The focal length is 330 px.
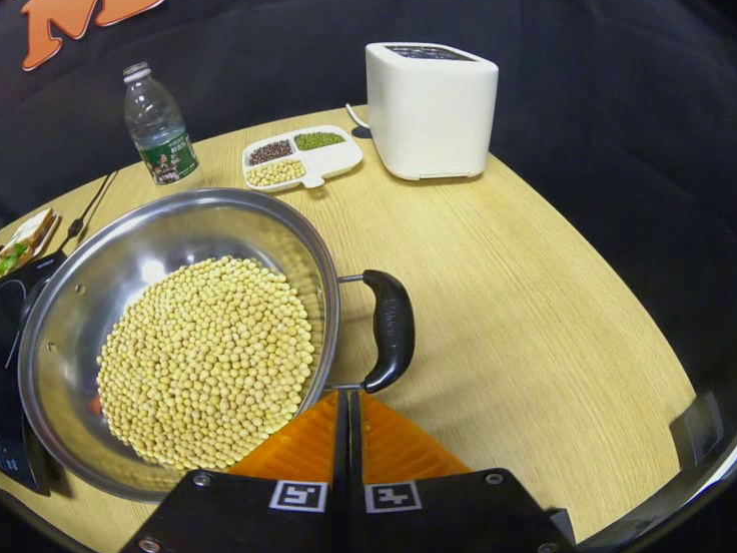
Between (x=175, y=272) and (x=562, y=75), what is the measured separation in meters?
0.829

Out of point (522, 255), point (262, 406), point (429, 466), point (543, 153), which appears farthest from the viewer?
point (543, 153)

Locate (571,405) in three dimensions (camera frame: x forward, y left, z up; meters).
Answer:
(0.173, -0.142, -0.103)

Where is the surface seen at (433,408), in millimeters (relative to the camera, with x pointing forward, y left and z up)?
(186, -42, -95)

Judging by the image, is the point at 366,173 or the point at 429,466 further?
the point at 366,173

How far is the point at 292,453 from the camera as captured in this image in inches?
3.56

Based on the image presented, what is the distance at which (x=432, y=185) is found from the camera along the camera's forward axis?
0.338 m

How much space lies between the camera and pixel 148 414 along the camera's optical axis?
17.0cm

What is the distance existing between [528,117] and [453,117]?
530mm

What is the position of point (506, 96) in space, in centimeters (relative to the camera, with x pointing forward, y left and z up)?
(60.9, -34.4, 48.4)

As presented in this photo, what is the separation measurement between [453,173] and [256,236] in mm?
217

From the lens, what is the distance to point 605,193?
559mm

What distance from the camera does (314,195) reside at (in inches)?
13.27

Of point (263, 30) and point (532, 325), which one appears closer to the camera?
point (532, 325)

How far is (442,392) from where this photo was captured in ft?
0.631

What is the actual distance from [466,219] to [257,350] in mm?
229

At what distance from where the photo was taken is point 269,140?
0.414 metres

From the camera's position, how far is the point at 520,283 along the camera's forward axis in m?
0.246

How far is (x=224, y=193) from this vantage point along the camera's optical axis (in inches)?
9.57

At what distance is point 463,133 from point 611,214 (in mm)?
548

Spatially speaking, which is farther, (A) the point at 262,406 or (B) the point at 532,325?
(B) the point at 532,325

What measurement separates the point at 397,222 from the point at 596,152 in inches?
23.10

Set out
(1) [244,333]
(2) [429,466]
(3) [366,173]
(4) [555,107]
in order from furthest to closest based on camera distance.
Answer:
1. (4) [555,107]
2. (3) [366,173]
3. (1) [244,333]
4. (2) [429,466]
